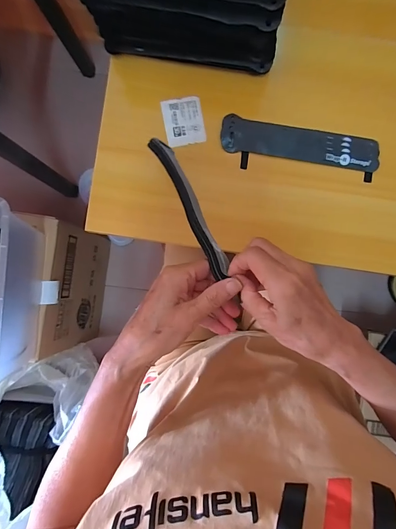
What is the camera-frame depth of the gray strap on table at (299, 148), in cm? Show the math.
Edges: (220, 137), (379, 166)
Actual span across the line of sight ~ 20.5 cm
Apparent span = sqrt((379 - 220)**2 + (166 - 137)**2) = 162 px
Focal length ~ 310 px
Distance from the camera = focal length * actual span / apparent span = 310 * 20.5 / 162 = 39.2 cm
